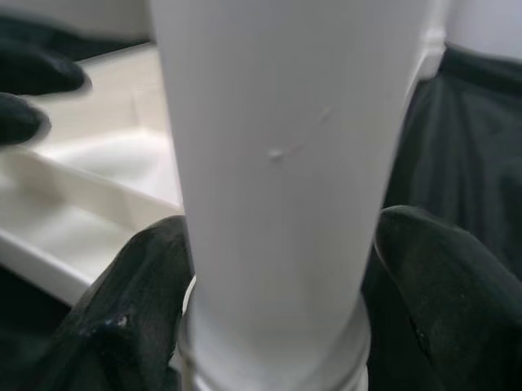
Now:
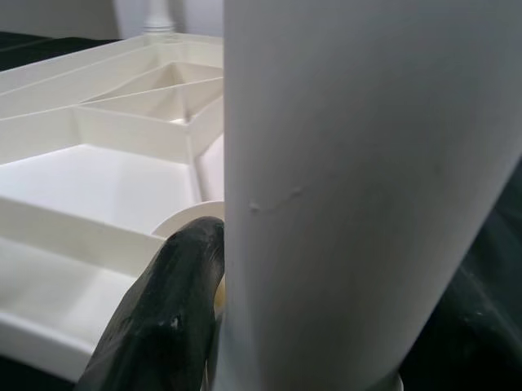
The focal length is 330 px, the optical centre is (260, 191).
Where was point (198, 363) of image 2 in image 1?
on the gripper
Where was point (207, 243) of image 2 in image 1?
on the gripper
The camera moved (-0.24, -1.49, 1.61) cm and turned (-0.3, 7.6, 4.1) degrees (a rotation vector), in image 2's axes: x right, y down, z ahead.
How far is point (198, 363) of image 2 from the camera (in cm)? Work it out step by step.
Match in image 1: it moves with the camera, so can't triangulate
Depth by eye: about 6.1 cm
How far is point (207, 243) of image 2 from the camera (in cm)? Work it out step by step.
Match in image 1: it moves with the camera, so can't triangulate
Depth by eye: about 7.3 cm
